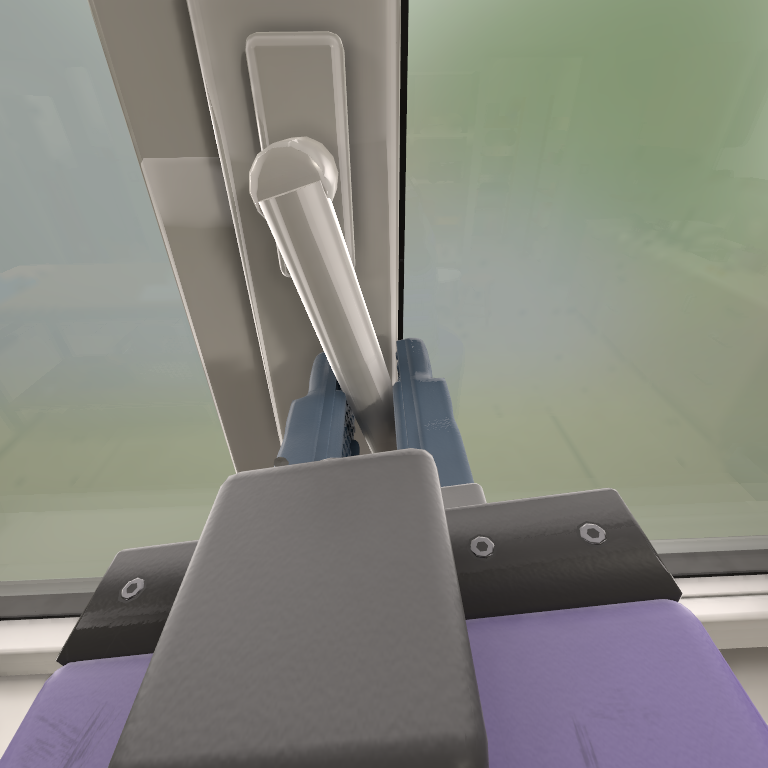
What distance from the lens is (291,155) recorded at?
3.71 inches

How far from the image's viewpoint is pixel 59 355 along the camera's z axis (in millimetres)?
274

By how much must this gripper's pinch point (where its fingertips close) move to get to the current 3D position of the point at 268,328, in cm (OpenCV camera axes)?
(-4.5, -2.0, 1.0)

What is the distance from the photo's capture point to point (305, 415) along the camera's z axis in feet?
0.388

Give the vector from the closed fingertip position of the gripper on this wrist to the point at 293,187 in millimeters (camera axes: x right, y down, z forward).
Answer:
(-19, -45, -60)

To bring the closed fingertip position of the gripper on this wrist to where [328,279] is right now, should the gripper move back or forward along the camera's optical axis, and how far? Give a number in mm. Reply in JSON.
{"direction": "back", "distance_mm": 53}

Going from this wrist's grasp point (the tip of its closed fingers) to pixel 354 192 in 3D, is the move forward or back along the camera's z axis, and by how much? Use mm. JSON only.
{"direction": "back", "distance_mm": 18}

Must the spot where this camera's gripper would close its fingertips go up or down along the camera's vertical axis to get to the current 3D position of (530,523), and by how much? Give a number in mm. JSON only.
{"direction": "down", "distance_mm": 28}

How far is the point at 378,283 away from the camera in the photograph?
15.9cm

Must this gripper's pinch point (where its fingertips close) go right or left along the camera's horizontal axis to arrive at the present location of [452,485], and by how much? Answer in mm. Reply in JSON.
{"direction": "right", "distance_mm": 19}

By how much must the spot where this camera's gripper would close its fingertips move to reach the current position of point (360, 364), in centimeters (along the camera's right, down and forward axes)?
(-0.3, -0.2, -3.8)

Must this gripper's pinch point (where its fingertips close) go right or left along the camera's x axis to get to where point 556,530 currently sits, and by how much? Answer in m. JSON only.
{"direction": "right", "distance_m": 0.032}

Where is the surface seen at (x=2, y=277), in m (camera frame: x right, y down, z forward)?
(-0.233, -0.065, 0.242)

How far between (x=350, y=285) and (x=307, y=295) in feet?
0.040

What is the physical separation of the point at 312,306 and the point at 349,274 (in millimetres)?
14

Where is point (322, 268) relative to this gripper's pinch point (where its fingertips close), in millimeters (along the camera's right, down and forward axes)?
(-12, -26, -54)

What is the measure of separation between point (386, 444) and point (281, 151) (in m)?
0.093

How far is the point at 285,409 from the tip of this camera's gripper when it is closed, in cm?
5.8

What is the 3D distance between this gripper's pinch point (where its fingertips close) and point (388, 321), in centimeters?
2.6

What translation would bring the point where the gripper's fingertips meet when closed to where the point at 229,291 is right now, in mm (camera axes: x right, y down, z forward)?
(-67, -38, 23)
